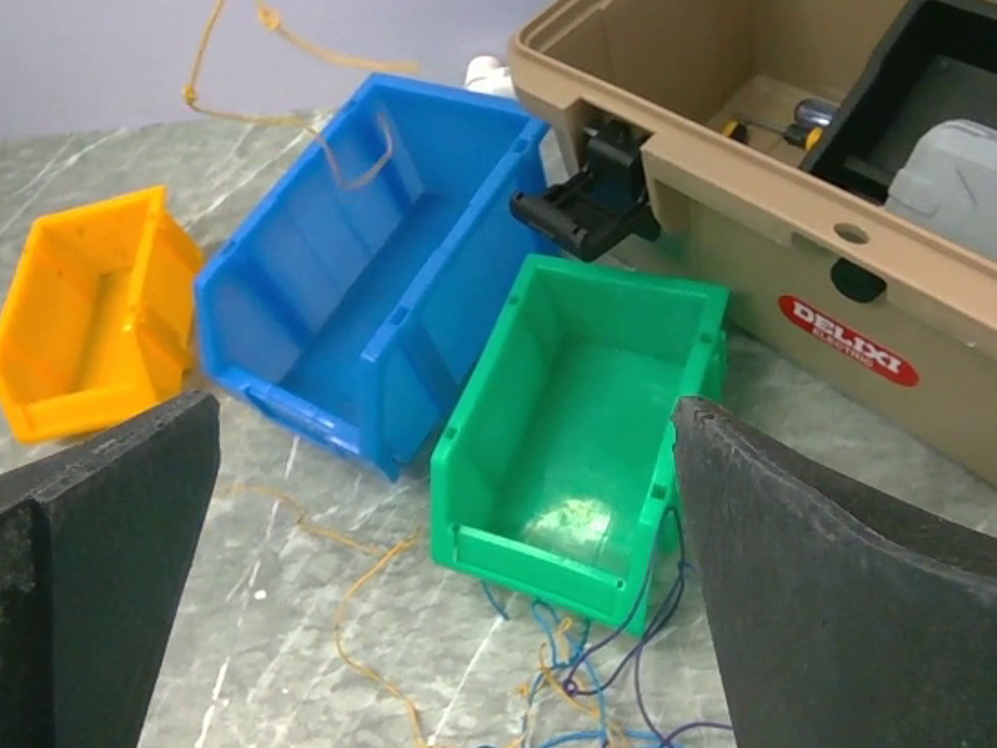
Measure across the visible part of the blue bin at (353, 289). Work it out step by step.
Actual size ~ 24.8 cm
Edge pixels: (274, 419), (489, 97)
Size in pixels = sqrt((489 - 274)**2 + (419 - 97)**2) = 387 px
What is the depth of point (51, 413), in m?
0.559
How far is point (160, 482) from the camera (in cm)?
12.1
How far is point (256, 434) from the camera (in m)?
0.552
